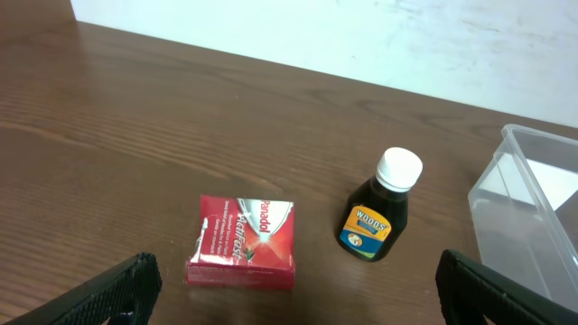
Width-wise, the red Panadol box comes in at 3.0 inches.
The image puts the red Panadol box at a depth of 9.3 inches.
